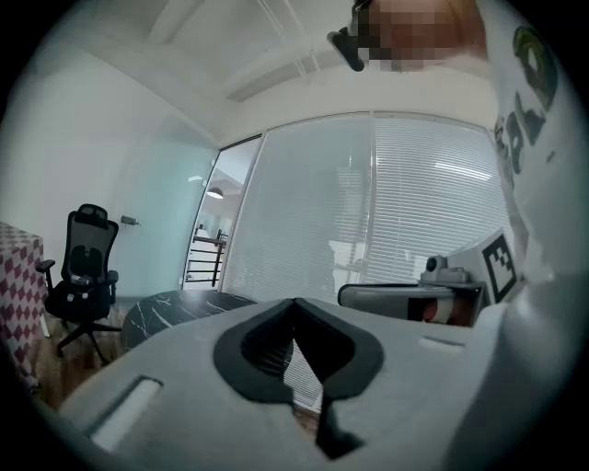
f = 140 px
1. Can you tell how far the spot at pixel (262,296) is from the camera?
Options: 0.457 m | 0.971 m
0.971 m
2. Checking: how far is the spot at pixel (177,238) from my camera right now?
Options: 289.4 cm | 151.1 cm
151.1 cm
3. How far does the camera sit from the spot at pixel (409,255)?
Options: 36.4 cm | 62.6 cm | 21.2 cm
62.6 cm
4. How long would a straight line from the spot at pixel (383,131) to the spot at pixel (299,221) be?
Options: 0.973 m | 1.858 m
0.973 m
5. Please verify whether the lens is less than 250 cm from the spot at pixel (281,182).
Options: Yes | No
Yes
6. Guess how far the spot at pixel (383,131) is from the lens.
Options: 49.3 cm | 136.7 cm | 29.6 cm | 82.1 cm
82.1 cm
